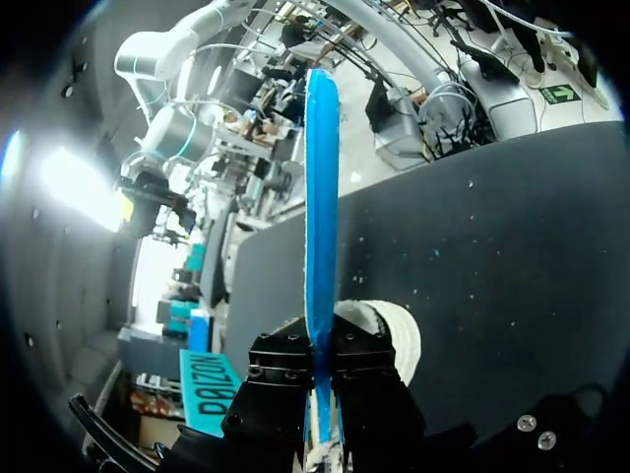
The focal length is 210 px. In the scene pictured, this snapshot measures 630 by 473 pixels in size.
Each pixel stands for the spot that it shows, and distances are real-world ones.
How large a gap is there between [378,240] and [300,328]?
0.138 m

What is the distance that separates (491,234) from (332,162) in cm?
13.1

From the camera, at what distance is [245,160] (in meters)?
3.375

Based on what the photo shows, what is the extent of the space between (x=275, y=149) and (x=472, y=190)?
1.932m

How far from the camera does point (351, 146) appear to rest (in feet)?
5.199

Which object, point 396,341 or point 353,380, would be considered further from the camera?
point 396,341

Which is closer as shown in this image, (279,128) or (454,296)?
(454,296)

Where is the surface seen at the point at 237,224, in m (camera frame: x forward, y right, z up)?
(1.286, -0.541, 0.116)

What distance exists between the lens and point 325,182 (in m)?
0.064

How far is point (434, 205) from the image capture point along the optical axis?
6.28 inches

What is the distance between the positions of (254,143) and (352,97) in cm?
114.9

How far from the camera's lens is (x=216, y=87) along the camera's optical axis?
2912mm

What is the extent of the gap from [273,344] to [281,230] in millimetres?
346

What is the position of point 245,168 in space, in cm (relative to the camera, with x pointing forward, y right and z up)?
(342.1, -134.8, 133.0)

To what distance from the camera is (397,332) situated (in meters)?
0.128

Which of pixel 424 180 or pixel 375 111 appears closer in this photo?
pixel 424 180

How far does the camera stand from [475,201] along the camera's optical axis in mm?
127

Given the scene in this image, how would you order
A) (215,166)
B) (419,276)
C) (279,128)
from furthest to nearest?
(215,166), (279,128), (419,276)

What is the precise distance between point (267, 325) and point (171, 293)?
367.8 centimetres

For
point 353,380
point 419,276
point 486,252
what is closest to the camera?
point 353,380

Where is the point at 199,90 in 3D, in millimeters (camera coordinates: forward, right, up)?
(2934, -2543, 3184)

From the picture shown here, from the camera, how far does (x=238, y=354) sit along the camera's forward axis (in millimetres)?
459

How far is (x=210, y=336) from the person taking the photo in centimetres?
122.1
